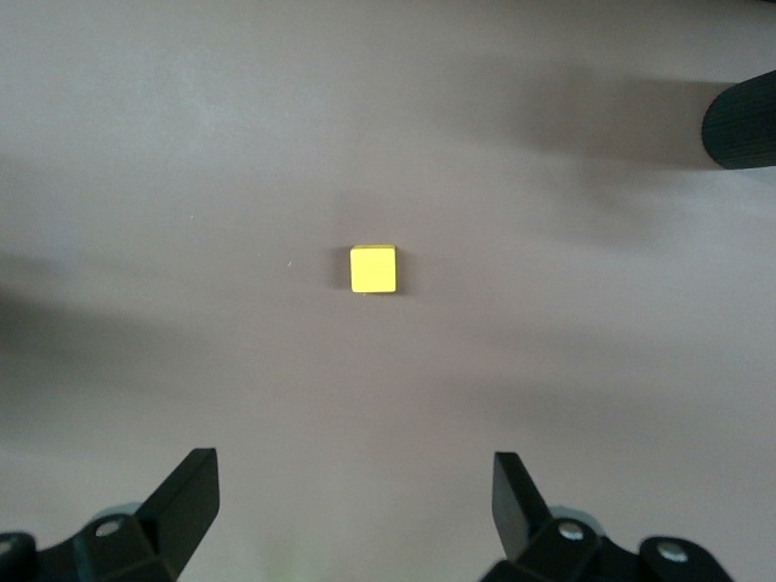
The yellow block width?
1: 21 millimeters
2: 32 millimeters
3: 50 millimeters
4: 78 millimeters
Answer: 3: 50 millimeters
